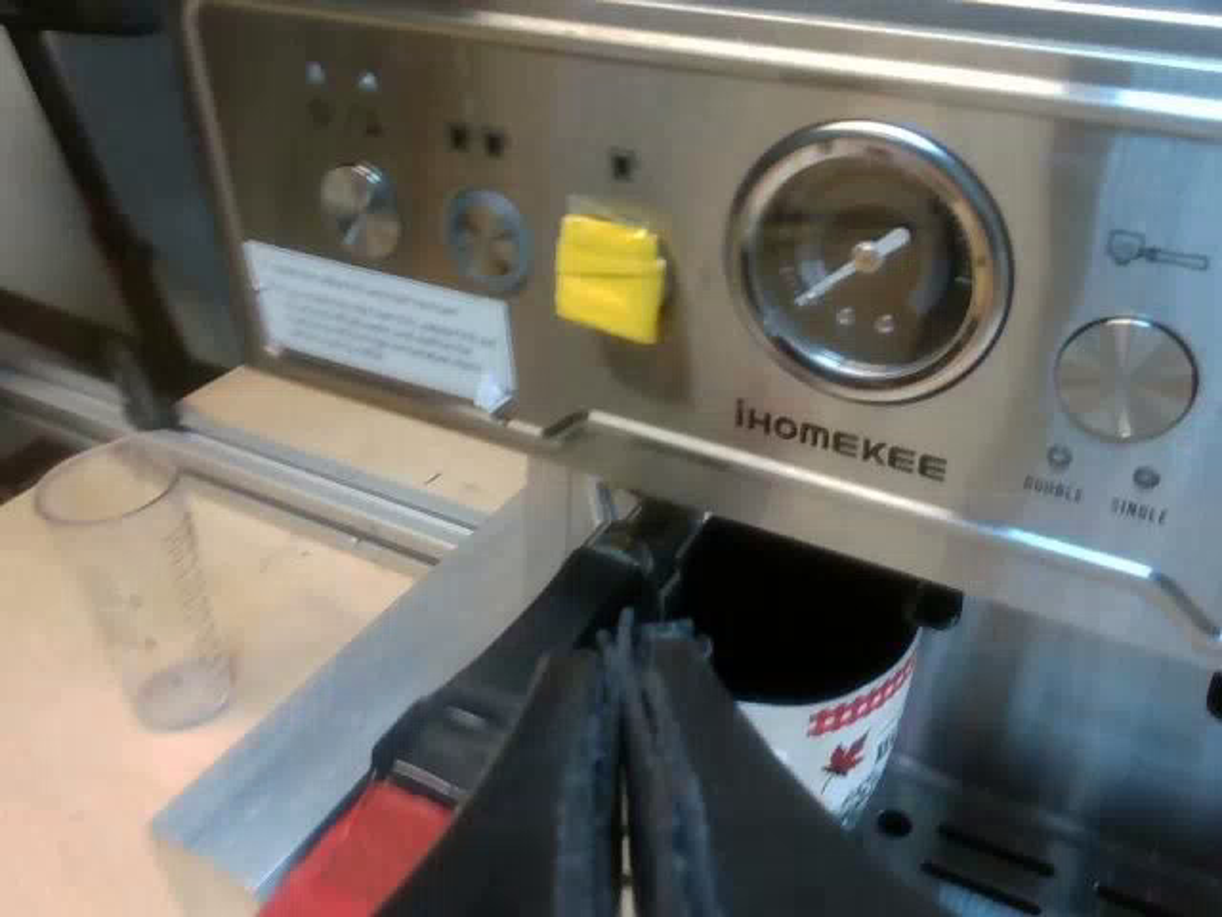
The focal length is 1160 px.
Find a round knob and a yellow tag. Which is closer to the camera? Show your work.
Round knob: at (1127, 377), depth ≈ 18.3 cm
Yellow tag: at (611, 277), depth ≈ 21.3 cm
Comparison: 18.3 < 21.3
Closer to the camera: round knob
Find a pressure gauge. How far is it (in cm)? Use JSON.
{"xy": [869, 258], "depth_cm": 19.3}
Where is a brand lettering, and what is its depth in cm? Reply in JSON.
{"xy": [842, 442], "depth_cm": 21.2}
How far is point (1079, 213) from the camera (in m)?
0.174
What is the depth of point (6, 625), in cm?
54.4
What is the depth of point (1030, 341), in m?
0.187
